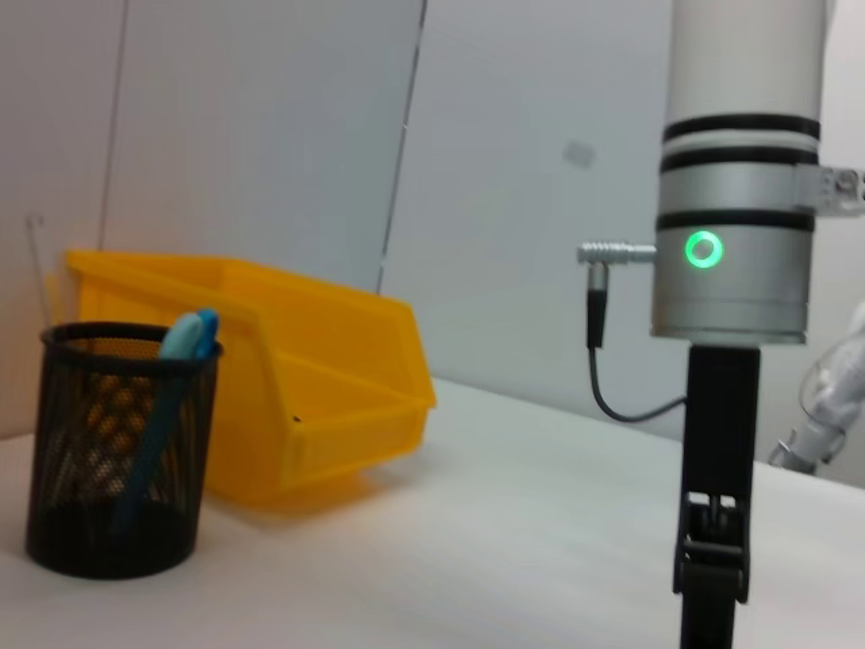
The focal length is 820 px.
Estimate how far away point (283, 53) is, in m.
0.696
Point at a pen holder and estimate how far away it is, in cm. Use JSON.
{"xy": [120, 459], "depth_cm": 37.3}
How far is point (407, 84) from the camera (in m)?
0.892
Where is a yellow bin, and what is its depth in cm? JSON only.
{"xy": [311, 391], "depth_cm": 59.6}
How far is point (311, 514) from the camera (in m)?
0.492
